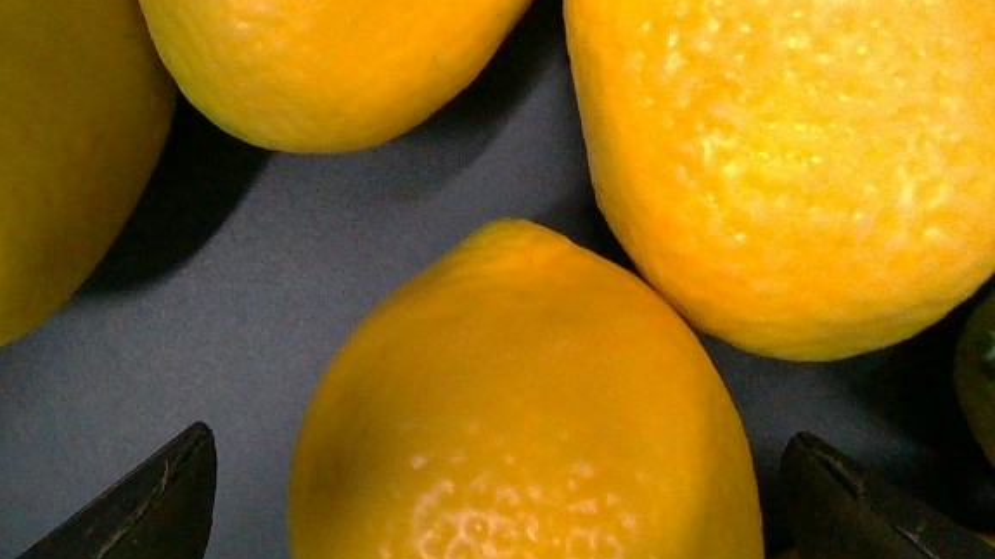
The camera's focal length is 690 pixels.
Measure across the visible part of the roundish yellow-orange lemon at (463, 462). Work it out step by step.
Actual span ≈ 6.0 cm
Edge pixels: (293, 462), (751, 462)
Span in pixels = 751 - 293 = 458 px
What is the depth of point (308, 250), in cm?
13.7
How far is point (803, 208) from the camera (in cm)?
7.5
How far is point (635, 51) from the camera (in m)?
0.080
